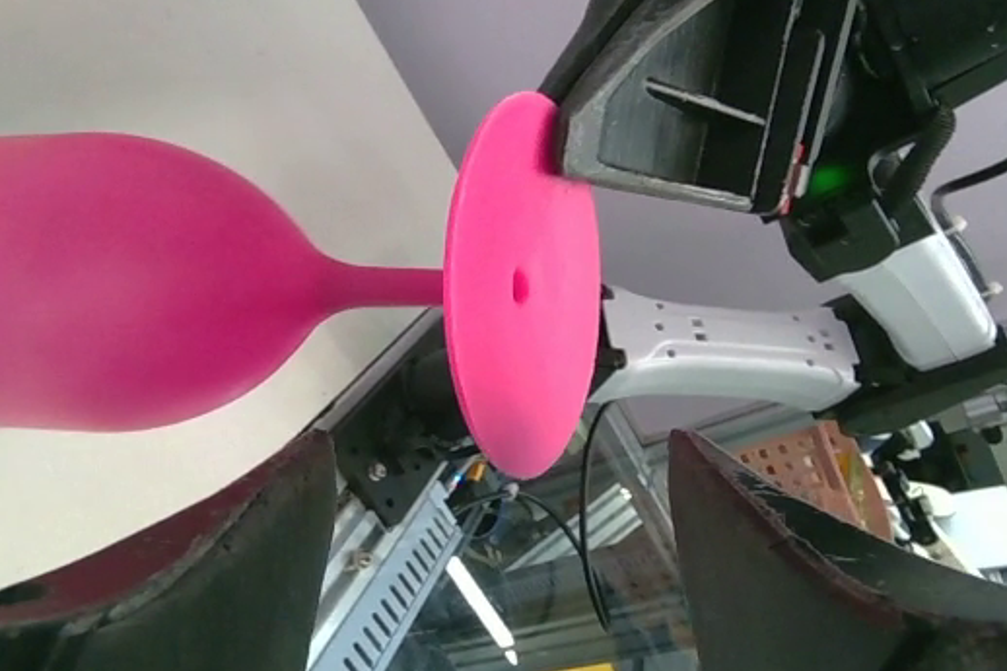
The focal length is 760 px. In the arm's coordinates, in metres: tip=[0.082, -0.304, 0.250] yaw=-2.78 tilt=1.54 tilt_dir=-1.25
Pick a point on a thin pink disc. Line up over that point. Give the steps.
Thin pink disc: at (520, 240)
Spot straight below the gripper: (500, 451)
Error right in the picture: about -0.025 m (measured in the arm's xy plane; from this camera angle, the point appears right of the landing spot)
Error up in the picture: about 0.025 m
Picture right, in the arm's axes = (cos(yaw), sin(yaw)) = (cos(-2.78), sin(-2.78)) = (-0.935, -0.354)
Picture up, in the arm's axes = (-sin(yaw), cos(yaw)) = (0.354, -0.935)
Move = error right * picture right + error up * picture up = -0.025 * (-0.935, -0.354) + 0.025 * (0.354, -0.935) = (0.032, -0.015) m
Goal = tip + move = (0.082, -0.304) + (0.032, -0.015) = (0.114, -0.319) m
Length of the move = sqrt(0.032^2 + (-0.015)^2) = 0.035 m
Already lined up (within 0.02 m)? 0.035 >= 0.02, so no
